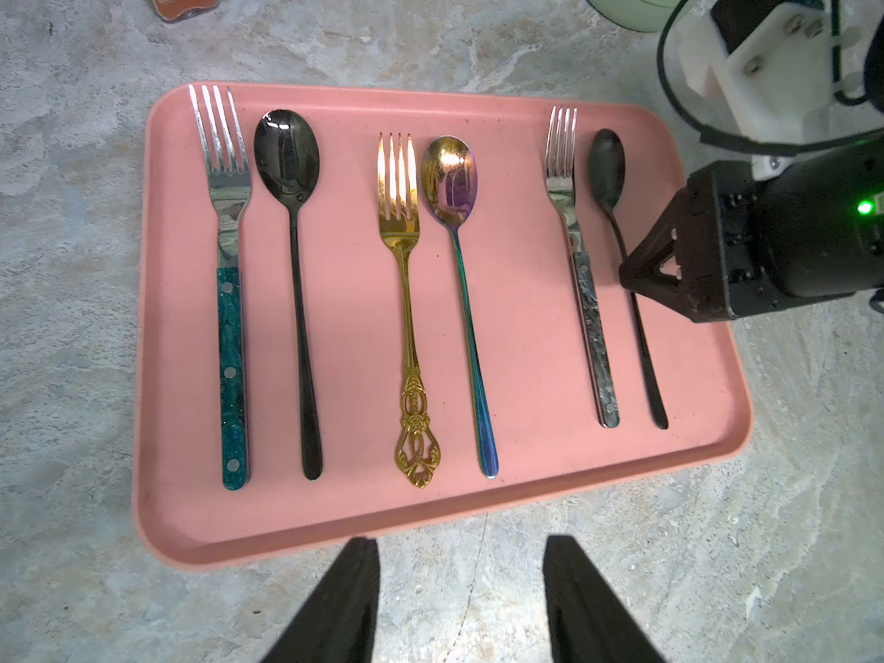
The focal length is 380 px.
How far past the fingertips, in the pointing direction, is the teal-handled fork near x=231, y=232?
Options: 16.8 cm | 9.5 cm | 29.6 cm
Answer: 16.8 cm
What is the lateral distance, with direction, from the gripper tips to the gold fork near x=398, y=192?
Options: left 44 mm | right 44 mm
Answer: left 44 mm
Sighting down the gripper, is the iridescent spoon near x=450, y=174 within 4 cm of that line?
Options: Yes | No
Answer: No
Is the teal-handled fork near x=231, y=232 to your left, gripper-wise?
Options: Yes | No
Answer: Yes
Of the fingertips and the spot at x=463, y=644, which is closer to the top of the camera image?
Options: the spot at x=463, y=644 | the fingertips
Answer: the fingertips
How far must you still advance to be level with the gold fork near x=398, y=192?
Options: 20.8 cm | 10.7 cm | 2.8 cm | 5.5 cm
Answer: 20.8 cm
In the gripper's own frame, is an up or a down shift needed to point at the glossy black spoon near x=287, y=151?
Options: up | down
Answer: up
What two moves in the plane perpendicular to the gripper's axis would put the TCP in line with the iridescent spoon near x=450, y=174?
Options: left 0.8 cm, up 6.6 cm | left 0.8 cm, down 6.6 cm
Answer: left 0.8 cm, up 6.6 cm
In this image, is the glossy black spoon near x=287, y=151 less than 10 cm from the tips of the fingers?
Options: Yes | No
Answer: No
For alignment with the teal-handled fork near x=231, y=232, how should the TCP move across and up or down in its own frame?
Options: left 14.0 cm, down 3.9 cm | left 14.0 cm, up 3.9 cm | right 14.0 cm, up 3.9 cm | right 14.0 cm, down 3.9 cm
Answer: left 14.0 cm, up 3.9 cm
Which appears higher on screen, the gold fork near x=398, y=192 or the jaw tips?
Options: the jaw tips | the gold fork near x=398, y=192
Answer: the gold fork near x=398, y=192
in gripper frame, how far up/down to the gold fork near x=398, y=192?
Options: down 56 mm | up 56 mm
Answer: up 56 mm
